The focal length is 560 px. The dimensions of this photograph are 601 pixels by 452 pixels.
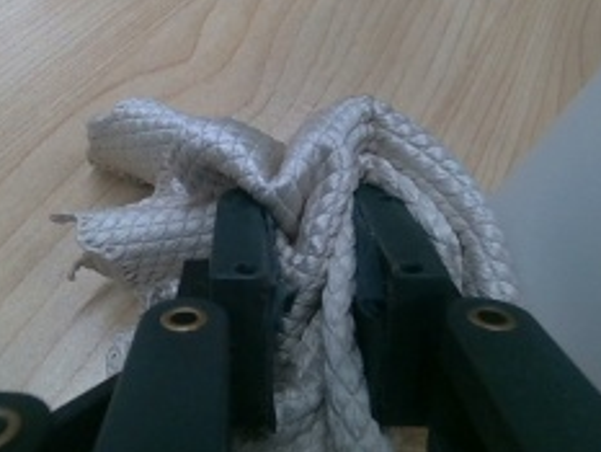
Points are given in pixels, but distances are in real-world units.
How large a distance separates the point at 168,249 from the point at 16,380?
48mm

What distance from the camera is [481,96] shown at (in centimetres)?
18.0

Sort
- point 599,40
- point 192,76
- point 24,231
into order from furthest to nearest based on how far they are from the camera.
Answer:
point 599,40, point 192,76, point 24,231

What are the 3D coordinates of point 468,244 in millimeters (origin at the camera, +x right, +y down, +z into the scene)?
(27, 3, 96)

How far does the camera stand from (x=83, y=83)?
15.5 cm

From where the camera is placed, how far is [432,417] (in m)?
0.08

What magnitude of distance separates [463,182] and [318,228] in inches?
1.09

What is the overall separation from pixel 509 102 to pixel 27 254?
148 millimetres

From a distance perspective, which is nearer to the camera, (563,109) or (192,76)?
(192,76)

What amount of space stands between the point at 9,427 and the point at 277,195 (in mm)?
50

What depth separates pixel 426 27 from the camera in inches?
7.56

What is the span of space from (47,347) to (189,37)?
0.337 ft

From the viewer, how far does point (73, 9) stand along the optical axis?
0.552 ft

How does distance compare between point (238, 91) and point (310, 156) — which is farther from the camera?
point (238, 91)

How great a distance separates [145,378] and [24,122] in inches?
4.45

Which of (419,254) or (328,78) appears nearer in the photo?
(419,254)

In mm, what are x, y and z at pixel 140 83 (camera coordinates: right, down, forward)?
(-47, -42, 158)

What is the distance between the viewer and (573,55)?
198 millimetres

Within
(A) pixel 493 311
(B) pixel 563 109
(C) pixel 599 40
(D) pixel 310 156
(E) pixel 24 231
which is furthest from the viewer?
(C) pixel 599 40

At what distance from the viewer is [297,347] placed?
8.6 cm

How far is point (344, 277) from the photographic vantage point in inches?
3.37

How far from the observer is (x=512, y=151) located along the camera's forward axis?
171 millimetres

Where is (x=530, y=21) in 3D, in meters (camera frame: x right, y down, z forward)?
(0.081, -0.073, 0.203)
